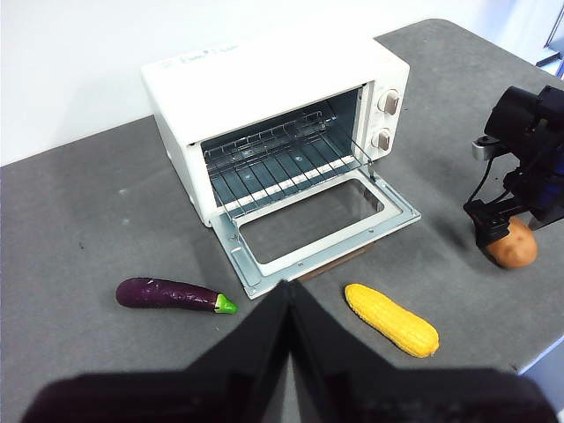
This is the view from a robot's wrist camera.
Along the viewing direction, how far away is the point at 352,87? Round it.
57 centimeters or so.

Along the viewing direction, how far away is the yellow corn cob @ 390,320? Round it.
52 centimeters or so.

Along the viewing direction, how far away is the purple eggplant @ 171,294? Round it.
55 centimeters or so.

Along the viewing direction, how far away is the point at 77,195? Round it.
73 centimeters or so.

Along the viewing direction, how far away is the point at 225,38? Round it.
85 centimeters or so.

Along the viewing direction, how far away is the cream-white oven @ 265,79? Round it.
58 centimeters or so.

